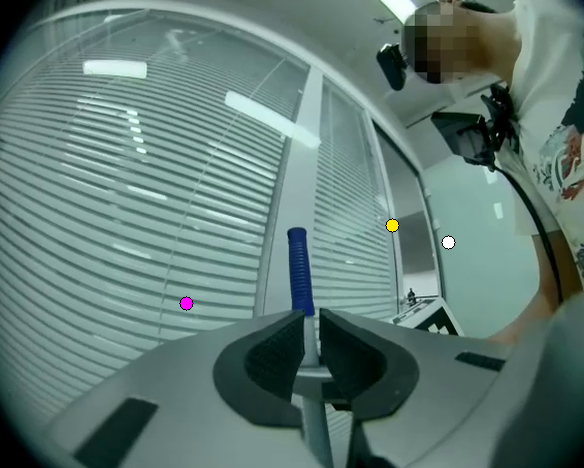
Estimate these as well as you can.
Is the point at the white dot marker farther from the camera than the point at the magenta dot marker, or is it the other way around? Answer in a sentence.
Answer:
Depth comparison of the point at the white dot marker and the point at the magenta dot marker: the farther is the point at the white dot marker.
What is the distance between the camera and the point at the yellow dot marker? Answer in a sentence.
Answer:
The z-distance from the camera to the point at the yellow dot marker is 581 mm.
